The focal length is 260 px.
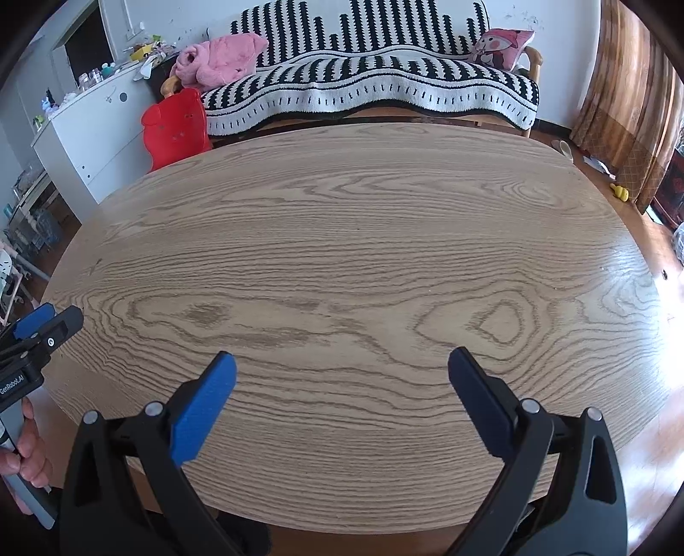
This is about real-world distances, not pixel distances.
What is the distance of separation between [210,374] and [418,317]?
156 mm

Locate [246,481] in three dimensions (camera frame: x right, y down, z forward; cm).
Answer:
(-7.0, 14.4, 13.7)

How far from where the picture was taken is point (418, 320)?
0.197 metres

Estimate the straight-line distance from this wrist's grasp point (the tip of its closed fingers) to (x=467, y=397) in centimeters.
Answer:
6.4

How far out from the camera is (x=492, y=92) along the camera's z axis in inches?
26.50

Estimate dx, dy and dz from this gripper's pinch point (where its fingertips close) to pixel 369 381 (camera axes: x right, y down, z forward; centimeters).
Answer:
(1.7, 3.5, 4.5)

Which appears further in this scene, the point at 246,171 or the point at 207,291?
the point at 246,171

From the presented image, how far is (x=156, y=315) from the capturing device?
0.228 m

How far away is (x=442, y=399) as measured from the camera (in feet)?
0.523

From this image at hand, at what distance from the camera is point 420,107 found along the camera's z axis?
30.31 inches

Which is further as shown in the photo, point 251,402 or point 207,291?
point 207,291

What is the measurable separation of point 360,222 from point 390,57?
980mm

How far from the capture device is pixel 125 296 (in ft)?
0.826

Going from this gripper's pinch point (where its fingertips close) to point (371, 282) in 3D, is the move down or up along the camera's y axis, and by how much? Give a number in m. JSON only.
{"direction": "up", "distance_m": 0.034}

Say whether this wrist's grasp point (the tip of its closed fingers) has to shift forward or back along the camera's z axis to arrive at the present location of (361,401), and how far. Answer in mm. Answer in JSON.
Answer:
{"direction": "forward", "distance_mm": 37}

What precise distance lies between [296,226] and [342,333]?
5.23 inches

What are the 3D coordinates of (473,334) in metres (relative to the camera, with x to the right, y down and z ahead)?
(0.101, 0.042, 0.183)

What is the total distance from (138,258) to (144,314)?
0.111 metres

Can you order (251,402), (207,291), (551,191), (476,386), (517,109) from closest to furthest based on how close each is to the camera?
(476,386), (251,402), (207,291), (551,191), (517,109)

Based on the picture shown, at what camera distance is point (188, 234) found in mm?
295

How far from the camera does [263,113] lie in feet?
2.744

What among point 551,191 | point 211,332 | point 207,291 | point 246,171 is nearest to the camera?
point 211,332

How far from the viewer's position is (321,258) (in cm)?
24.2

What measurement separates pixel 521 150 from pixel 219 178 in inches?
20.20

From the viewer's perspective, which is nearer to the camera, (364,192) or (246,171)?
(364,192)

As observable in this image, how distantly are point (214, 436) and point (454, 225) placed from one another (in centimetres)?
29.0

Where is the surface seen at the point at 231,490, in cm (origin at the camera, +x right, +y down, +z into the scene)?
(-8.1, 15.3, 13.2)
